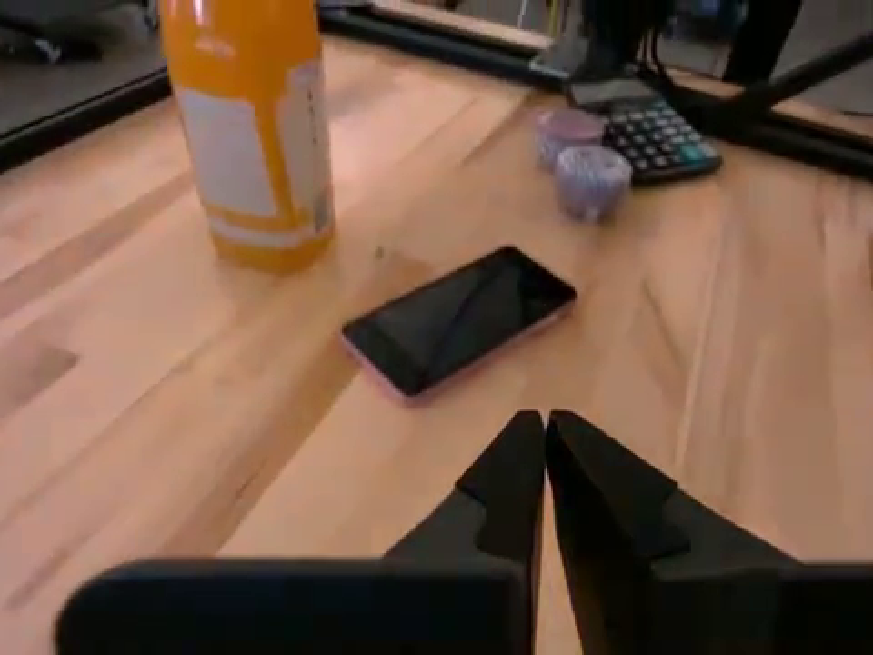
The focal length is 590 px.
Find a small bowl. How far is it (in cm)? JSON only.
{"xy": [588, 173], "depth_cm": 49.4}
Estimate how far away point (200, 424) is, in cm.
31.8
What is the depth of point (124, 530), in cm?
27.1
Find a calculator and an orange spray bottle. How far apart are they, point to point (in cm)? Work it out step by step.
Calculator: pixel (661, 135), depth ≈ 62.9 cm
Orange spray bottle: pixel (253, 128), depth ≈ 34.2 cm
Difference across the image ≈ 33.3 cm
Depth difference = 62.9 - 34.2 = 28.7 cm
Distance = √(difference across the image² + depth difference²) = √(33.3² + 28.7²) = 44.0 cm
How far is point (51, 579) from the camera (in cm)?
25.2
